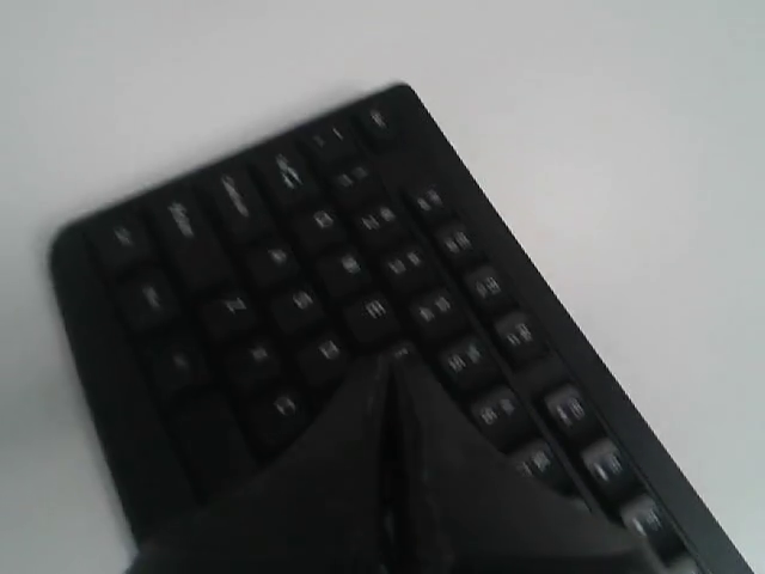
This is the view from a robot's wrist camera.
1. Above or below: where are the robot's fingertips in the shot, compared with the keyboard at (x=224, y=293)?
Below
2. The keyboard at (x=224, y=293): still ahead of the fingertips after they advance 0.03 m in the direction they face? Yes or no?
Yes
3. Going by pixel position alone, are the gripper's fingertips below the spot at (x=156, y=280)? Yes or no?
Yes
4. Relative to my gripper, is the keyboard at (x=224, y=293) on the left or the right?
Left
